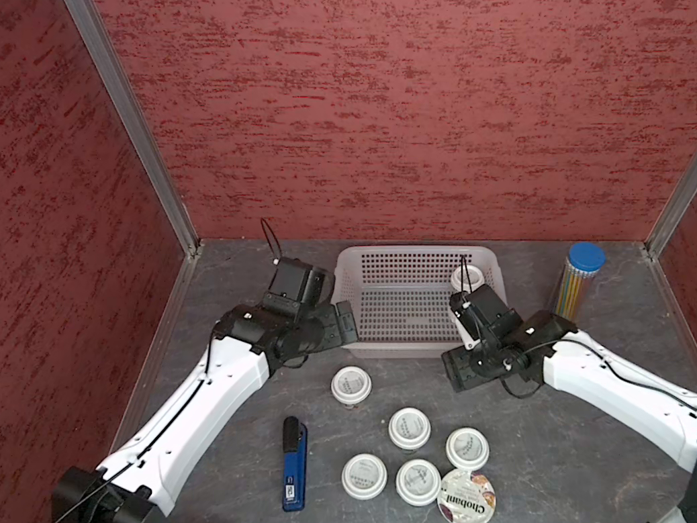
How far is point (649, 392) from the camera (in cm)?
49.5
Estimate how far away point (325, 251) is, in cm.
121.5
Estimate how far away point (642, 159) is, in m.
1.086
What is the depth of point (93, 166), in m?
0.883
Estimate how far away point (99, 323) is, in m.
0.903
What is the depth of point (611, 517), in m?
0.828
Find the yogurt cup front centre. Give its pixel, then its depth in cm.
(417, 481), 80.0 cm
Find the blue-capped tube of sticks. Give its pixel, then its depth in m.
(584, 259), 0.936 m
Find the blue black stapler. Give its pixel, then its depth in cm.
(295, 433), 87.3 cm
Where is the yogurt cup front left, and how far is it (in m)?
(364, 477), 0.803 m
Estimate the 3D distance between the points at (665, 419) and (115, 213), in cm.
98.7
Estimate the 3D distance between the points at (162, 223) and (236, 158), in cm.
25.1
